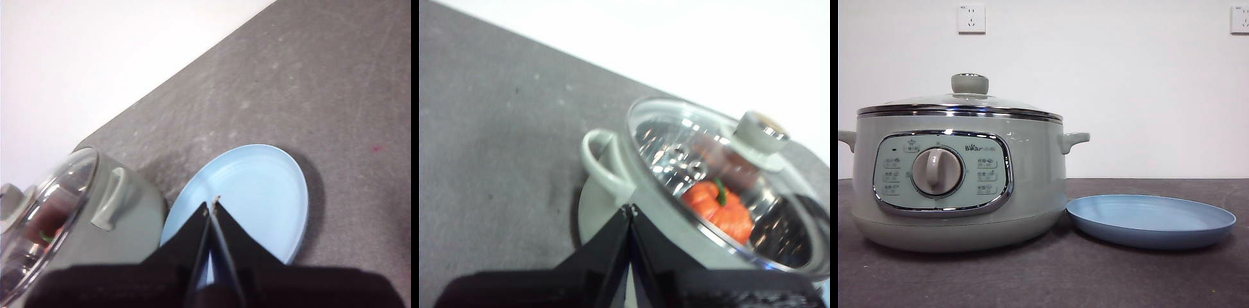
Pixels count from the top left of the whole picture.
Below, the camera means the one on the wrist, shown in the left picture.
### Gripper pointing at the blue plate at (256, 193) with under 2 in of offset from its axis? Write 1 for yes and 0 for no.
0

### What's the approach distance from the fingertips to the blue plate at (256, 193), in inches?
7.5

